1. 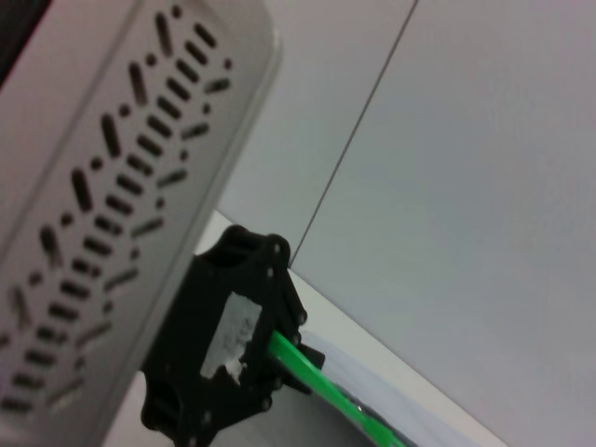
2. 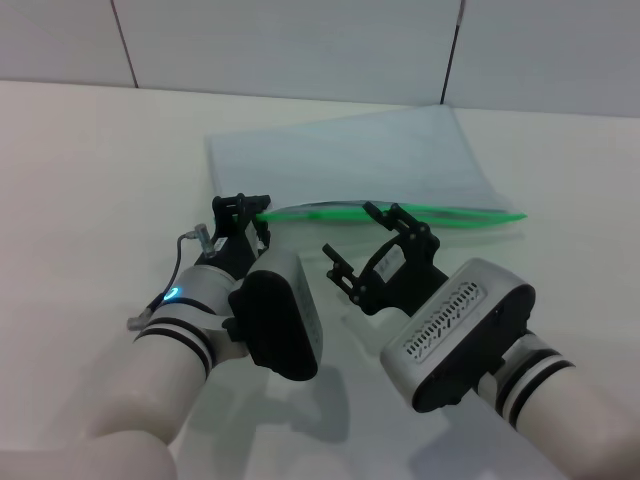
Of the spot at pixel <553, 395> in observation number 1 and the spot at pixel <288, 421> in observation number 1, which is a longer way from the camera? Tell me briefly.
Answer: Farther: the spot at pixel <553, 395> in observation number 1
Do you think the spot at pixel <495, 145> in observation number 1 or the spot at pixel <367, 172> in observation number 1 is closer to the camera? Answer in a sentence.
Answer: Pretty sure it's the spot at pixel <495, 145> in observation number 1.
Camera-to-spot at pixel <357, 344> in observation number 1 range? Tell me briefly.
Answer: Maybe 49.6 cm.
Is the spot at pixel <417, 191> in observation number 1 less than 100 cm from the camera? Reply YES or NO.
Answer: YES.
